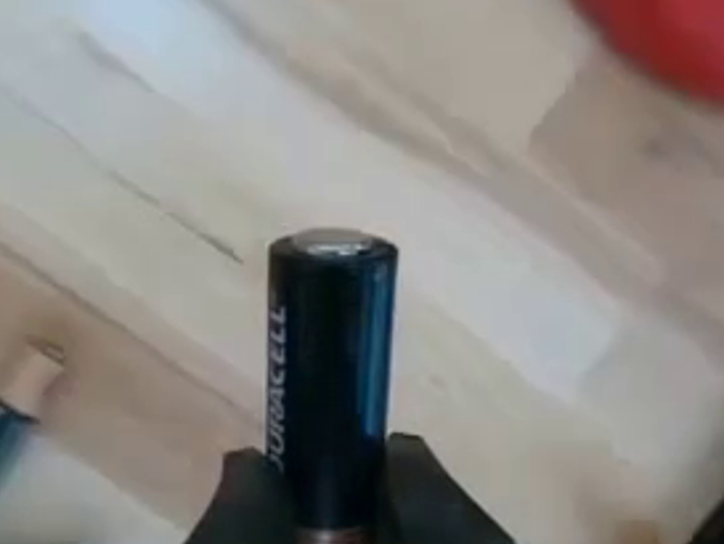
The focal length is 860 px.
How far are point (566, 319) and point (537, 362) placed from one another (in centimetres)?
1.3

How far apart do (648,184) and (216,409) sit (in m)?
0.12

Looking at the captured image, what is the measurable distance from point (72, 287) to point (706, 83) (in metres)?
0.16

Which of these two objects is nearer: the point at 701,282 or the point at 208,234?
the point at 208,234

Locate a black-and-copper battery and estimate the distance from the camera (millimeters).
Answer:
(330,380), 93 millimeters

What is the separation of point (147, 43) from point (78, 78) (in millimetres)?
19

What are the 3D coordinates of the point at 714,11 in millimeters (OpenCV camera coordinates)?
(76, -57, 214)

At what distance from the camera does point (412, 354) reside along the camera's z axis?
22.9 centimetres

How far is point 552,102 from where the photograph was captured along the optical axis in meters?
0.23

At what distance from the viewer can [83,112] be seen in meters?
0.20

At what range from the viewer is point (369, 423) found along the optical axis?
0.10m

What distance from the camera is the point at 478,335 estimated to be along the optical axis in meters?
0.23

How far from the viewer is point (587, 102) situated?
0.768 feet

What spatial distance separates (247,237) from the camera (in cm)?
21.7

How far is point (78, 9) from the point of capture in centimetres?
20.3

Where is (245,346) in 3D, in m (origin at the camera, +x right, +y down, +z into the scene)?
(-0.030, 0.019, 0.219)

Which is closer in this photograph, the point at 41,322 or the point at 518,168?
the point at 41,322
